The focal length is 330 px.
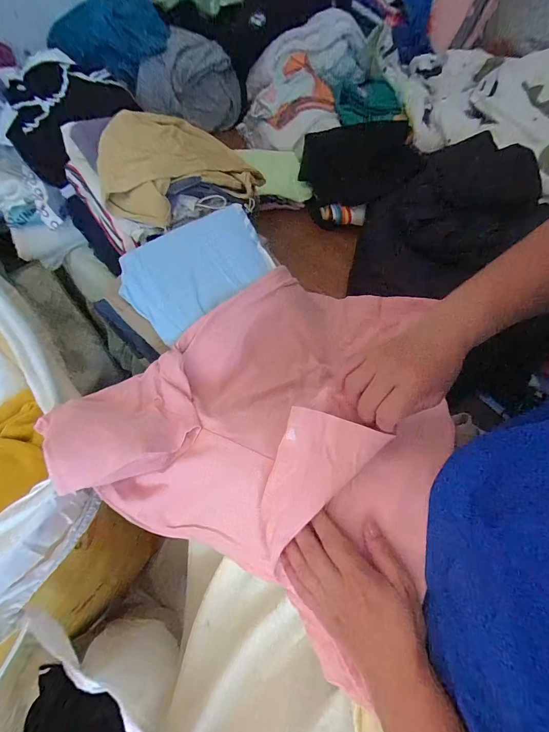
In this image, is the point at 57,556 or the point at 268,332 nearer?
the point at 57,556

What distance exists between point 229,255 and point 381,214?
1.587 feet

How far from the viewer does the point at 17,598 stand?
1.052 ft

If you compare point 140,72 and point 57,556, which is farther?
point 140,72

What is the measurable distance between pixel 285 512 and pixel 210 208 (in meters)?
0.493

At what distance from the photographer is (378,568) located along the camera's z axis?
293 mm

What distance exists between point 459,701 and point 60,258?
89.1 cm

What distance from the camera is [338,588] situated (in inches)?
11.29

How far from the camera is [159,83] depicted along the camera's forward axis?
89.5 centimetres

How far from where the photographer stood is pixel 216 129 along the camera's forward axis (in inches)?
40.02

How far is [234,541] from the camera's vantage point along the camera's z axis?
0.376m

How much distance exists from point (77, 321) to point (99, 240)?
0.291 metres

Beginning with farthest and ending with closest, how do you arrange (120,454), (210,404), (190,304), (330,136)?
(330,136), (190,304), (210,404), (120,454)

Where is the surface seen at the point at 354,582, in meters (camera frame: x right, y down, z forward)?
(0.069, 0.187, 0.283)

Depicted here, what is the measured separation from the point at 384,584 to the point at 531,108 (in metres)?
1.138

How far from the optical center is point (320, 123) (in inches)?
36.66

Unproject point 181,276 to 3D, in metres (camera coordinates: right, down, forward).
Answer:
(-0.137, -0.131, 0.482)

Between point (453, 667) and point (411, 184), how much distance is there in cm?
82.5

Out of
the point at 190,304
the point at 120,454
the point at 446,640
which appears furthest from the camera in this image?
the point at 190,304

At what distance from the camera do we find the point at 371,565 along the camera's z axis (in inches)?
11.57

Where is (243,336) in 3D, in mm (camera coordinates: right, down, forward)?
(-44, -41, 464)

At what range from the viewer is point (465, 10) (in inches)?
54.89

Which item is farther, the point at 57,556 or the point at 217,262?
the point at 217,262
